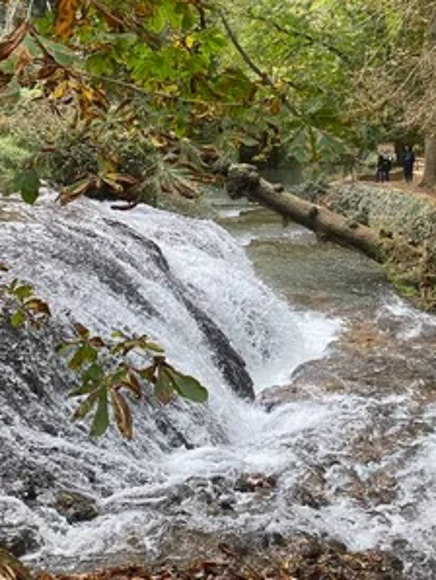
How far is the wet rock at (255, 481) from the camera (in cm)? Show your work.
Edges: (235, 483), (276, 482)
Actual span ≈ 35.2 cm
Apparent span = √((276 - 235)² + (483 - 482)²) = 41 px
Focal length ≈ 760 px
Distance from the camera = focal length · actual span / apparent span = 760 · 35.2 / 41 = 652.5 cm
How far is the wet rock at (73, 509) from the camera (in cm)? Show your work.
Edges: (54, 506), (97, 506)
Actual span ≈ 32.0 cm
Apparent span = 97 - 54 = 43 px
Distance from the camera = focal length · actual span / apparent span = 760 · 32.0 / 43 = 565.6 cm
